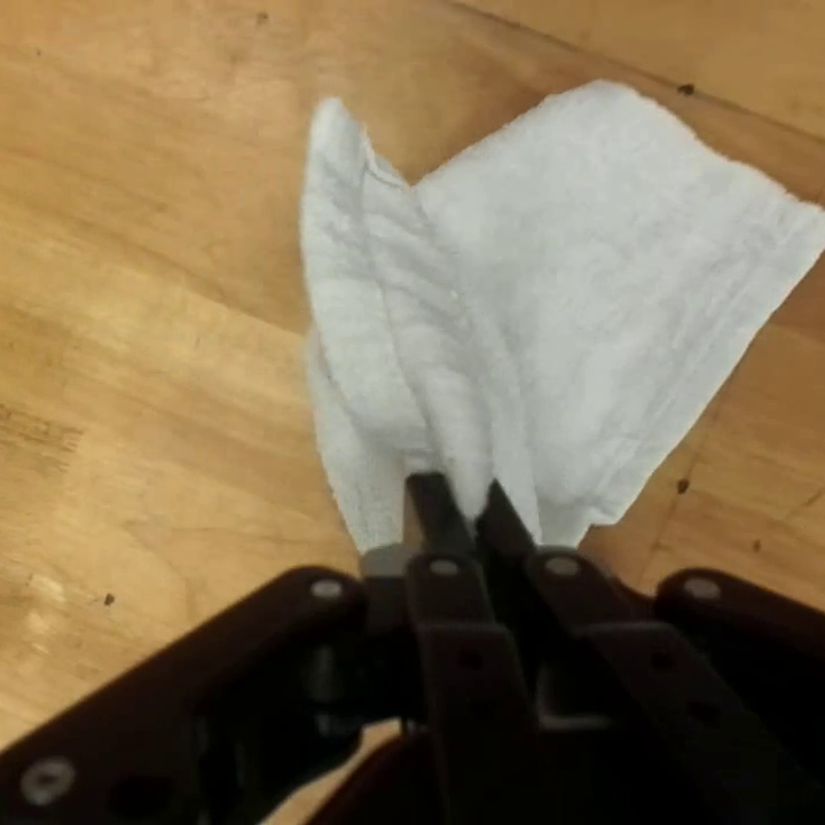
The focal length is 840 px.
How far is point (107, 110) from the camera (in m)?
0.373
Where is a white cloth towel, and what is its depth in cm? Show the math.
Location: (547, 288)
Opposite edges: (563, 92), (586, 529)
Size in the image = √((586 − 563)² + (529 − 92)²) = 438 px
Actual size ≈ 18.8 cm
Depth = focal length × actual size ÷ size in the image = 840 × 18.8 ÷ 438 = 36.1 cm
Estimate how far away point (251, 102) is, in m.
0.367
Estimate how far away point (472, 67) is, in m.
0.357
